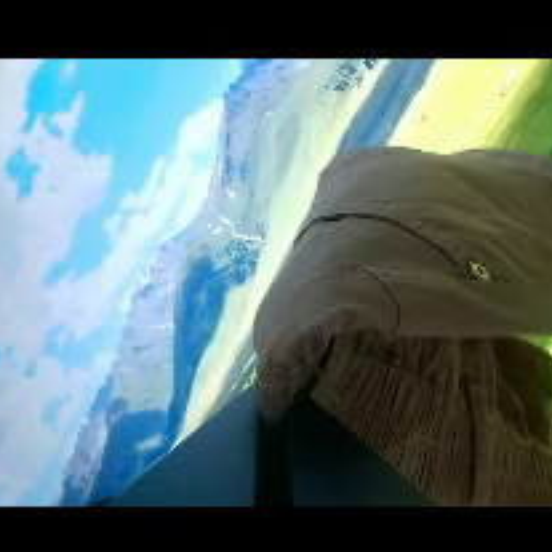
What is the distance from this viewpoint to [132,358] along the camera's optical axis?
0.695 metres

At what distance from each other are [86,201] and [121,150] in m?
0.076

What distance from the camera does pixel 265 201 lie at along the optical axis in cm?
61.6

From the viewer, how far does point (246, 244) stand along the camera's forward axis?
624 millimetres

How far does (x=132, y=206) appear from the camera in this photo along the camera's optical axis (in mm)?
706

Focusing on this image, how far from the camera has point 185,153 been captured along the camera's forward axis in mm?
670

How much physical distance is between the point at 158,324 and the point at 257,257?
0.141 meters

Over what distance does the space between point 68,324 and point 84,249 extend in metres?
0.091

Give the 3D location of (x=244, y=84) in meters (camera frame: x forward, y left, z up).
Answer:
(0.636, 0.032, 0.189)

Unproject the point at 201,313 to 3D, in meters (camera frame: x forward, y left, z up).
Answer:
(0.649, 0.076, -0.038)

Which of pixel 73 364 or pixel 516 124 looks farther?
pixel 73 364

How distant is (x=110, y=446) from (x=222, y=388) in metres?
0.171

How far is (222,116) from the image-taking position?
647mm

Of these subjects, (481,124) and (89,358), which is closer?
(481,124)

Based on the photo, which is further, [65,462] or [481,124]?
[65,462]

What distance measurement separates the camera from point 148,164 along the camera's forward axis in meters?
0.697

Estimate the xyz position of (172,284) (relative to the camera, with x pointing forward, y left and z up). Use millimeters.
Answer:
(671, 109, -8)

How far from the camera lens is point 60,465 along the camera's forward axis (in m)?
0.744

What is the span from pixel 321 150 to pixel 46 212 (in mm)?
377

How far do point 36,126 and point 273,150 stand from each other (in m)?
0.357

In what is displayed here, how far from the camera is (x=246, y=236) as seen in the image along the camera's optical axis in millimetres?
624
